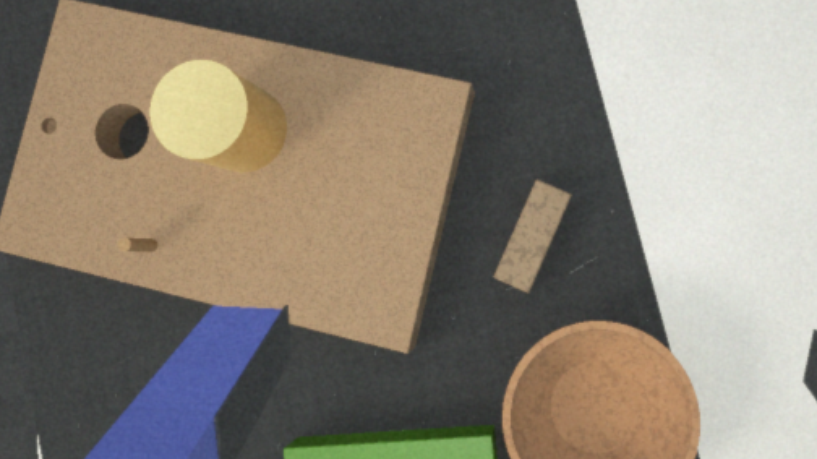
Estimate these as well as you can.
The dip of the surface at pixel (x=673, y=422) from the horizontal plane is 56°.
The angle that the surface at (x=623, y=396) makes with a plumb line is 90°.
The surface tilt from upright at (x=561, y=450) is 44°.
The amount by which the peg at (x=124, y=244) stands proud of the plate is 23 millimeters.
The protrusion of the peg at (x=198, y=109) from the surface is 48 millimeters.
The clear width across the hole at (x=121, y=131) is 28 millimeters.
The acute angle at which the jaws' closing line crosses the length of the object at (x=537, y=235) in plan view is 69°.
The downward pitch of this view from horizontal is 80°.
